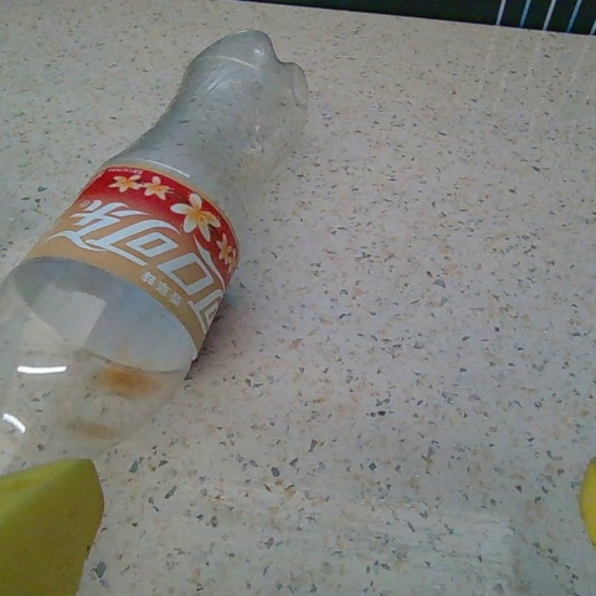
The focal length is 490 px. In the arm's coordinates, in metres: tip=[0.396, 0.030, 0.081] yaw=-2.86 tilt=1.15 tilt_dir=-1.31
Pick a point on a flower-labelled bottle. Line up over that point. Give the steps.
Flower-labelled bottle: at (91, 332)
Where the gripper would land: (329, 563)
Gap right in the picture ≈ -0.071 m
Gap up in the picture ≈ 0.051 m
Picture right, in the arm's axes = (cos(yaw), sin(yaw)) = (cos(-2.86), sin(-2.86)) = (-0.961, -0.278)
Picture up, in the arm's axes = (-sin(yaw), cos(yaw)) = (0.278, -0.961)
Move = gap right × picture right + gap up × picture up = -0.071 × (-0.961, -0.278) + 0.051 × (0.278, -0.961) = (0.082, -0.029) m
New position = tip + move = (0.396, 0.030) + (0.082, -0.029) = (0.478, 0.001) m
Distance to move = √(0.082² + (-0.029)²) = 0.087 m
Lined up to begin with (within 0.02 m)? 0.087 ≥ 0.02, so no
